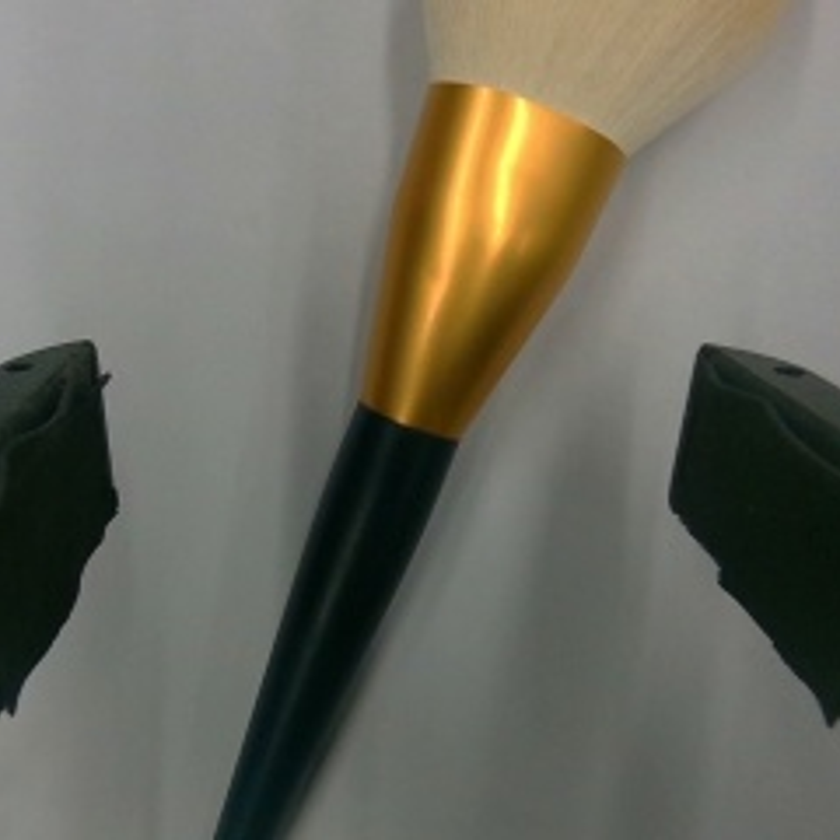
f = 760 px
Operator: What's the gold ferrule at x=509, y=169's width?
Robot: About 0.025 m across.
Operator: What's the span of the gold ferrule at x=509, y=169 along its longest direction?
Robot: That's around 0.046 m.
